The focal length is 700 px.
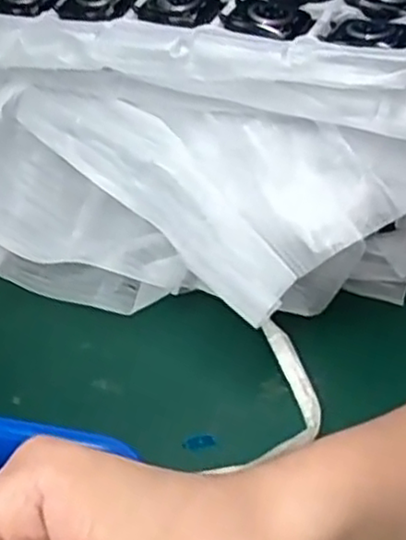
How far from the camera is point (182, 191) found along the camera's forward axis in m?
0.38

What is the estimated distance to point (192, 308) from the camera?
1.420 feet

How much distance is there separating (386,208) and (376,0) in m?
0.12

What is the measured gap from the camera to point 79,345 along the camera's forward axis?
41.8 centimetres

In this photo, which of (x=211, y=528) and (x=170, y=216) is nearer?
(x=211, y=528)

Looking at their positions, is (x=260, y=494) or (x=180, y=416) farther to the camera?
(x=180, y=416)

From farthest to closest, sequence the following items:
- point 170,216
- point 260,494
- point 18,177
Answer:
1. point 18,177
2. point 170,216
3. point 260,494

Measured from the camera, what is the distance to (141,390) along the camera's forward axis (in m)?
0.39

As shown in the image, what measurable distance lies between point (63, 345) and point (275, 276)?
0.449 feet

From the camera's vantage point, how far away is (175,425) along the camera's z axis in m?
0.37

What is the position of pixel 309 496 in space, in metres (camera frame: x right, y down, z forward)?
(0.034, 0.072, 0.226)

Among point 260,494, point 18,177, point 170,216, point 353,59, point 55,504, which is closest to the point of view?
point 55,504

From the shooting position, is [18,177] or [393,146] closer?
[393,146]

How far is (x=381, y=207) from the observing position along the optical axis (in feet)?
1.19

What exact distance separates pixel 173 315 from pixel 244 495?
217 millimetres

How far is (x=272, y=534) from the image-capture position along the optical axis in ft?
0.70

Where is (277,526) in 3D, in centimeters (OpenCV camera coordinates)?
(2.2, 7.8, 21.5)

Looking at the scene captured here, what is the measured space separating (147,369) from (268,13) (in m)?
0.21

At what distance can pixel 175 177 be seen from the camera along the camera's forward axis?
1.258ft

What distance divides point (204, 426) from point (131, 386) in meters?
0.05

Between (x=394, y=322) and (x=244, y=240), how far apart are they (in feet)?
0.40

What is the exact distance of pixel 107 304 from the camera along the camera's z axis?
0.44m

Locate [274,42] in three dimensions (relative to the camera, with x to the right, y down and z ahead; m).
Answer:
(0.037, -0.120, 0.369)
